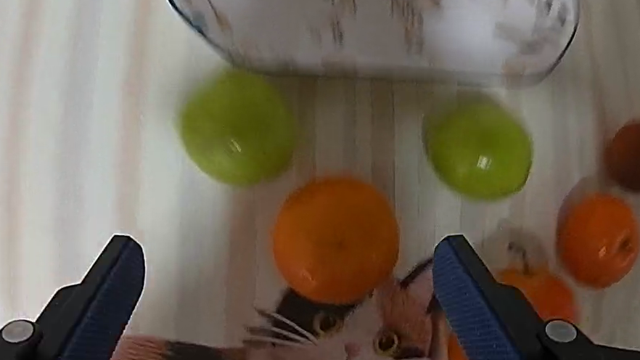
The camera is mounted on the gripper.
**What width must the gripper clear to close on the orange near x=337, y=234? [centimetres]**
6.3 centimetres

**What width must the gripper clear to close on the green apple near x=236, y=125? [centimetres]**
5.3 centimetres

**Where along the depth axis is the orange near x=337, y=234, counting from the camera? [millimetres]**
201 millimetres

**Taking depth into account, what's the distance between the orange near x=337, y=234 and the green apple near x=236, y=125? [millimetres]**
69 millimetres

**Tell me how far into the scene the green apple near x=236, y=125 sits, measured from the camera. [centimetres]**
20.5 centimetres

